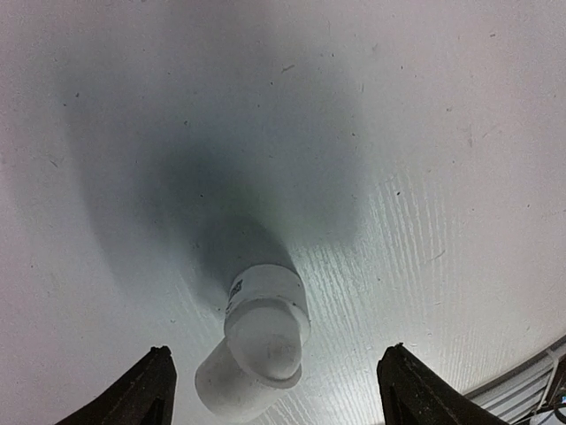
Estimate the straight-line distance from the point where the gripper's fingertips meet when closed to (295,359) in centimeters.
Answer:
1.1

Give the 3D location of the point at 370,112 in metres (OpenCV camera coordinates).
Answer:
(0.040, -0.043, 0.123)

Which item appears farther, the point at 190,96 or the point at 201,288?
the point at 201,288

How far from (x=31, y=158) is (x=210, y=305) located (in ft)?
0.410

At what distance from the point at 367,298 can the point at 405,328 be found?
0.037 meters

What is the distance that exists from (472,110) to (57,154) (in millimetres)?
206

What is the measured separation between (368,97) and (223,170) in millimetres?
70

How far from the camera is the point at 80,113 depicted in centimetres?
11.8

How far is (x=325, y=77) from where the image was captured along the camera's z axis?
118 mm

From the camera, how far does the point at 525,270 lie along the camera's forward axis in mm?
152

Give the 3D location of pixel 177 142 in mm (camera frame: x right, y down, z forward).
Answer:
(-43, -31, 125)

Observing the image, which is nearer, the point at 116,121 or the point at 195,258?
the point at 116,121

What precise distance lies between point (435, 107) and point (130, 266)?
0.167 metres

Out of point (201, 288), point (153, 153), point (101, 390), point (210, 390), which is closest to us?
point (210, 390)

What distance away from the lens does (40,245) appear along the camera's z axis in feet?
0.452

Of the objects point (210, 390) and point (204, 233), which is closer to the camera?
point (210, 390)

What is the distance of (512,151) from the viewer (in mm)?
128

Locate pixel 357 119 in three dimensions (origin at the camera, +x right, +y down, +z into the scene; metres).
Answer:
(0.035, -0.040, 0.124)

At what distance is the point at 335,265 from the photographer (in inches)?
5.69

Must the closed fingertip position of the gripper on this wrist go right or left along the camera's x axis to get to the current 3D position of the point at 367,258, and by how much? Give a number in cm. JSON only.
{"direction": "right", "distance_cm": 4.2}

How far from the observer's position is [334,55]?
0.378 feet

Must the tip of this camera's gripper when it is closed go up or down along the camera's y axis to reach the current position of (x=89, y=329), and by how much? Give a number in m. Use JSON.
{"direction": "down", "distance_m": 0.021}

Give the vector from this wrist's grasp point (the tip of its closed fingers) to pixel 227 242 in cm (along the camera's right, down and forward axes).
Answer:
(-2.5, -3.8, 4.5)

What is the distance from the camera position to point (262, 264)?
14.3cm

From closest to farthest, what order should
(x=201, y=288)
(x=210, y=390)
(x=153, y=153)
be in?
(x=210, y=390) < (x=153, y=153) < (x=201, y=288)

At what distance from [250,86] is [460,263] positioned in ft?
0.464

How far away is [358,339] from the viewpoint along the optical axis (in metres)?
0.160
